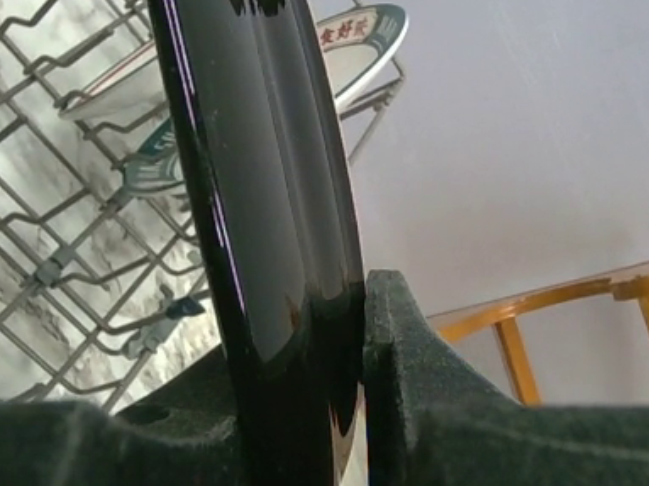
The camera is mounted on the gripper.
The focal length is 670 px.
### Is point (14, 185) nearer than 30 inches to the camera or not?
yes

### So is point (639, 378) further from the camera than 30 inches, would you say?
no

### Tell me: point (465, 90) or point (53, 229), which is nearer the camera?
point (53, 229)

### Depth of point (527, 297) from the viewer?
~18.6 inches

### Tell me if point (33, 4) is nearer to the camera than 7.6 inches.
no

